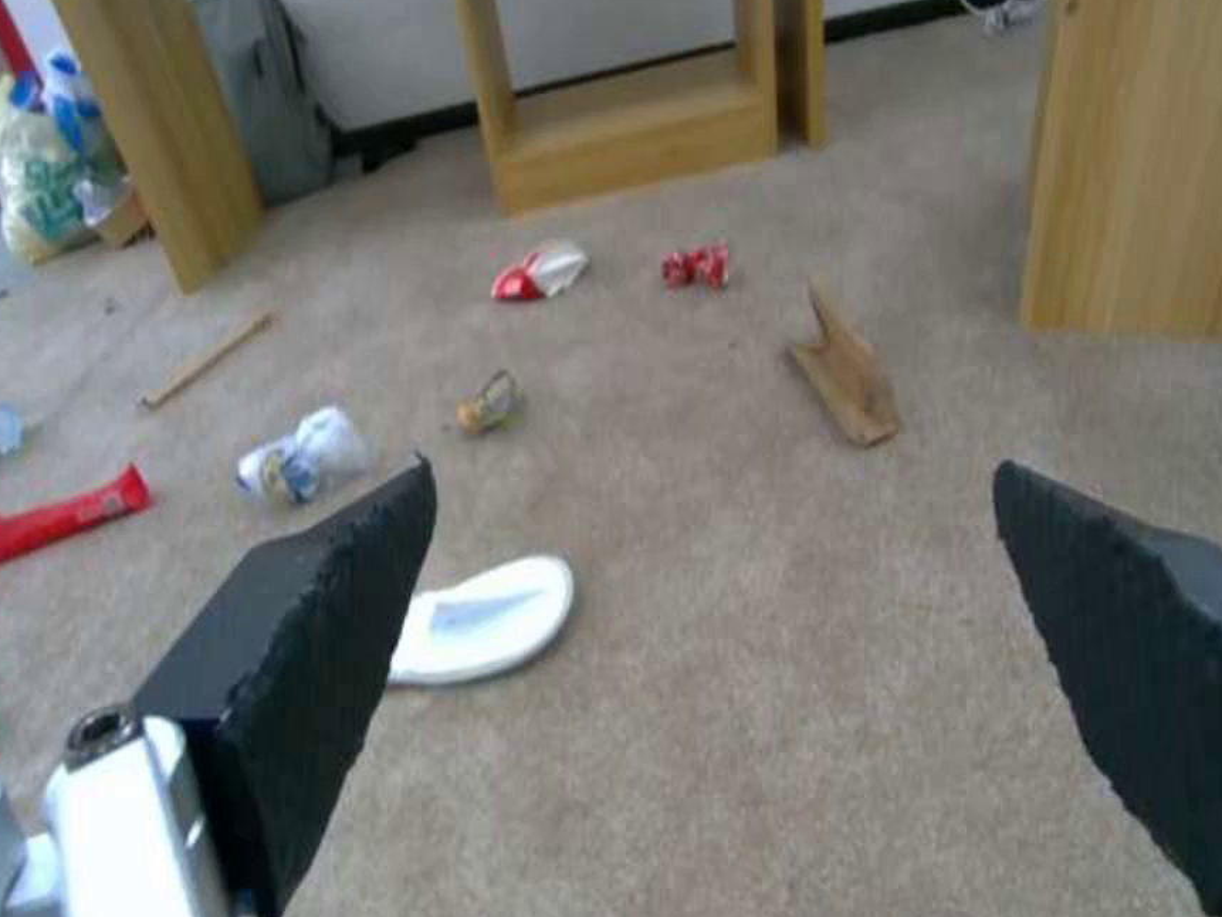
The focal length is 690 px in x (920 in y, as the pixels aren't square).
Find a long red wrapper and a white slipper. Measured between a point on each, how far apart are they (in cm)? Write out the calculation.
Long red wrapper: pixel (4, 535), depth ≈ 88.9 cm
White slipper: pixel (469, 630), depth ≈ 66.3 cm
Offset across the image ≈ 67.6 cm
Depth offset = 88.9 - 66.3 = 22.6 cm
Total distance = sqrt(offset across the image^2 + depth offset^2) = sqrt(67.6^2 + 22.6^2) = 71.3 cm
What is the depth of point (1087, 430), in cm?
73.7
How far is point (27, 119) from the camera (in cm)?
167.5
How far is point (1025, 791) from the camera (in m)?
0.50
